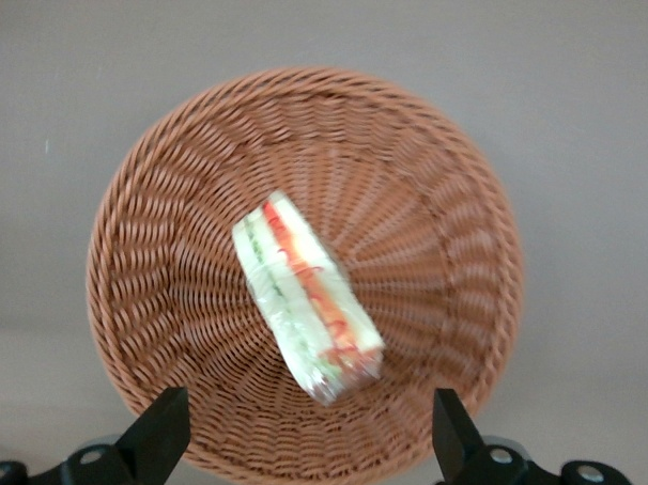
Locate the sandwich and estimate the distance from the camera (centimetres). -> <308, 300>, 22.9 cm
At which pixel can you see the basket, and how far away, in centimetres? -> <428, 214>, 31.5 cm
